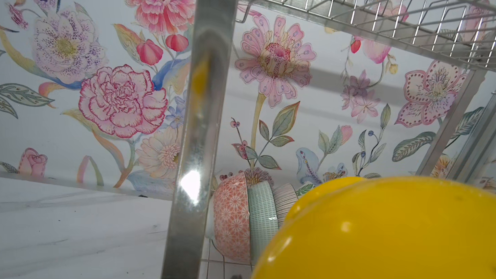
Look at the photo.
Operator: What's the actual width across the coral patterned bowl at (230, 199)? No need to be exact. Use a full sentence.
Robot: To grasp the coral patterned bowl at (230, 199), the gripper must open about 4 cm.
